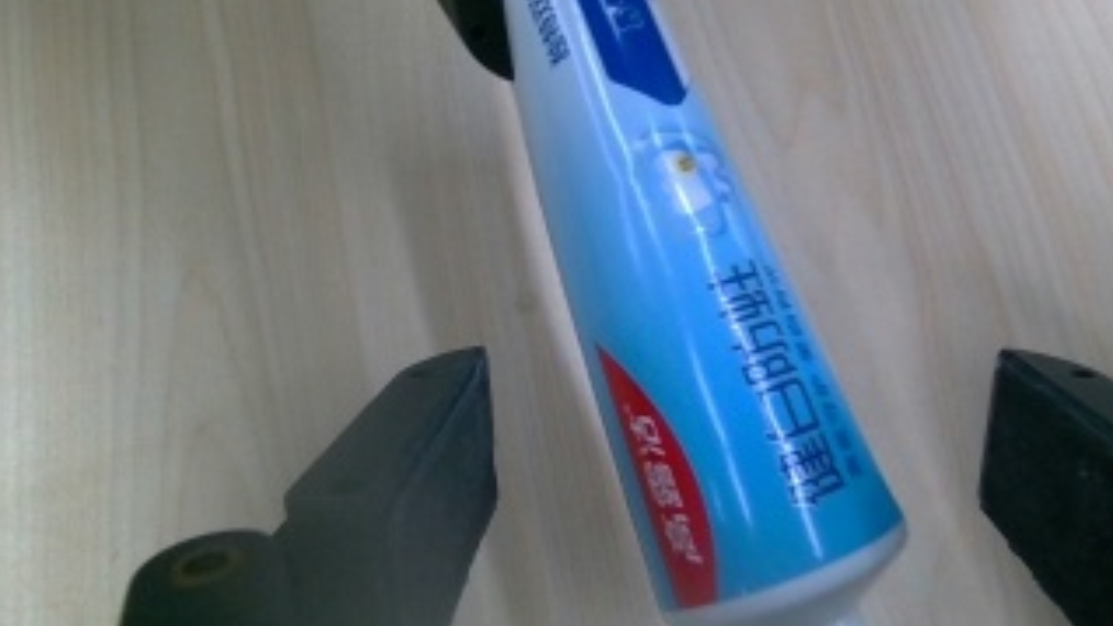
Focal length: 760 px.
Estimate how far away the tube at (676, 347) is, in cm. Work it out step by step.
Physical size ≈ 2.9 cm
Endpoints: (590, 377), (799, 307)
Apparent size = sqrt((799 - 590)^2 + (377 - 307)^2) = 220 px
Distance = focal length * physical size / apparent size = 760 * 2.9 / 220 = 10.0 cm
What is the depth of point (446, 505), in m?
0.08
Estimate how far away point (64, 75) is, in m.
0.19
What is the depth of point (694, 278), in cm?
9.6
